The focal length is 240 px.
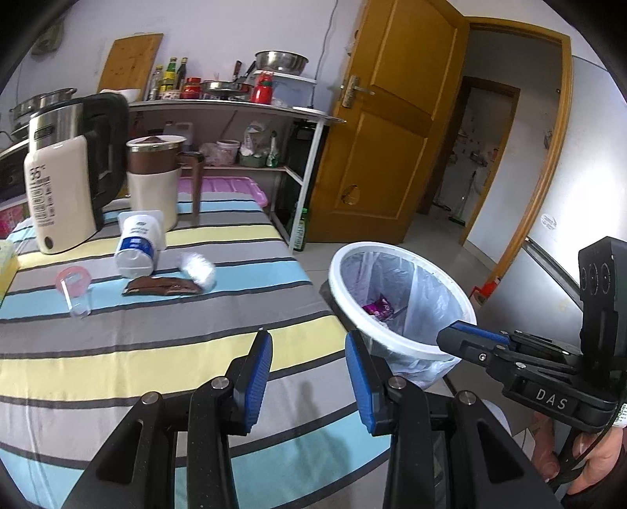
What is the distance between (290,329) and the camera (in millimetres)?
230

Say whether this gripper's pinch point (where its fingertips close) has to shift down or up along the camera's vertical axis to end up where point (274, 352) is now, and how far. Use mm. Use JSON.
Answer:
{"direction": "down", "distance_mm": 35}

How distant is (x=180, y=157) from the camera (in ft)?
0.85

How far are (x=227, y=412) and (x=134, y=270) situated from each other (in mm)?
226

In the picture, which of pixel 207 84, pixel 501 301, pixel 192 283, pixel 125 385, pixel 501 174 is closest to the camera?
pixel 125 385

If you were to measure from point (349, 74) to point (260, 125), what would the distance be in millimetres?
511

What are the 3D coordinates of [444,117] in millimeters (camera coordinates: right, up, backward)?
(878, 1018, -1144)

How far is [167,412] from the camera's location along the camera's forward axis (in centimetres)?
6.2

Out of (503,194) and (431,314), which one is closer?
(431,314)

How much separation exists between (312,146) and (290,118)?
1.398 ft

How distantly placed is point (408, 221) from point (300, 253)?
2.897 ft

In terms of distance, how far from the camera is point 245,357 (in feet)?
0.31

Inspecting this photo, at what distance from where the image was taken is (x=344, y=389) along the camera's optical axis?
0.19 m

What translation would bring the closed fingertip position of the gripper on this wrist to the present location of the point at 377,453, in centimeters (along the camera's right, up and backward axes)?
(5.2, -10.4, -1.2)

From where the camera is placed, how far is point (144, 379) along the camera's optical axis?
14.5 cm

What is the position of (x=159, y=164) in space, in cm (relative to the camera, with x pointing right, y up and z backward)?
(-19.4, 14.0, -24.1)

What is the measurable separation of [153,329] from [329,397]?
167 millimetres

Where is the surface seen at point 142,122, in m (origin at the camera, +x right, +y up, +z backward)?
(-0.812, 0.729, -0.771)

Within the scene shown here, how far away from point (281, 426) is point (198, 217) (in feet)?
1.10

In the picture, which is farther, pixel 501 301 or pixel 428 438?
pixel 501 301

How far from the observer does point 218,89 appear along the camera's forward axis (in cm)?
68.9

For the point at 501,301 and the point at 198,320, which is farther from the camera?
the point at 501,301

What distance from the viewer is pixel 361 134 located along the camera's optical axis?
1.09m

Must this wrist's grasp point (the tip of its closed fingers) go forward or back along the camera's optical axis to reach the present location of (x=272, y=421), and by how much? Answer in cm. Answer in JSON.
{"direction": "forward", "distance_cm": 2.1}

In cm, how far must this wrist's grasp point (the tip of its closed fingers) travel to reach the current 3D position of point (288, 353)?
8.7

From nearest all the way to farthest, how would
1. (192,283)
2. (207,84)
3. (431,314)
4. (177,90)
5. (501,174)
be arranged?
(192,283) → (431,314) → (207,84) → (177,90) → (501,174)

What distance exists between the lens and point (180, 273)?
0.25 metres
